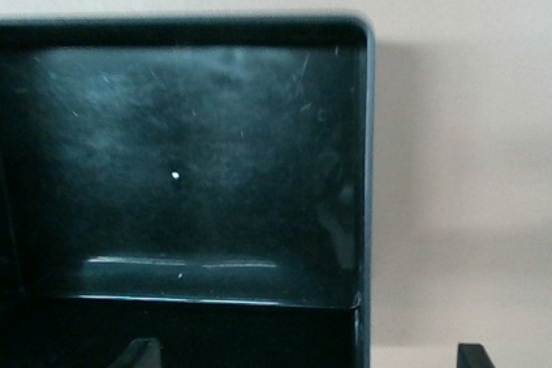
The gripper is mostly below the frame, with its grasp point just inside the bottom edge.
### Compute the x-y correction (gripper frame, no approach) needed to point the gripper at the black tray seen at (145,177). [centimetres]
14.8 centimetres left / 2.8 centimetres up

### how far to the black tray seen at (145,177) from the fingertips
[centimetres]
around 28.7 centimetres

